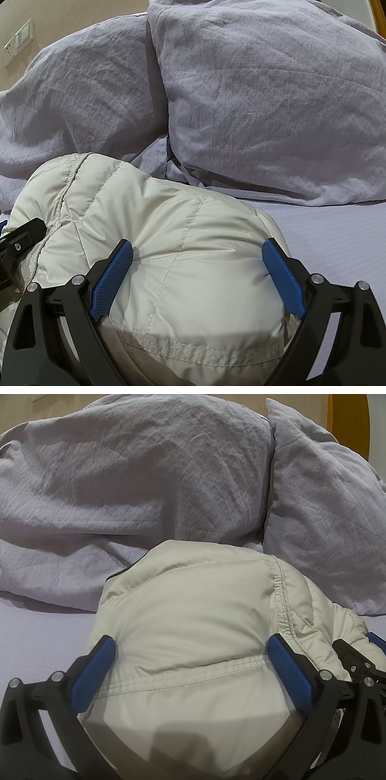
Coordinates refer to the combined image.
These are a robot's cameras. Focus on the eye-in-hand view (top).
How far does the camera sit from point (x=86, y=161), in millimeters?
Looks like 151 mm.
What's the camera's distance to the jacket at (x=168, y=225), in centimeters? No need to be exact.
12 cm from the camera.
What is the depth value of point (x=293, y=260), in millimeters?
Estimated at 81 mm.
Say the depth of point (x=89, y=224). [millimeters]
117 mm.
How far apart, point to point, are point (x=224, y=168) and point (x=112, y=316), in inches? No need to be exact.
8 in
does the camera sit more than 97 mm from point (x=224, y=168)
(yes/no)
yes
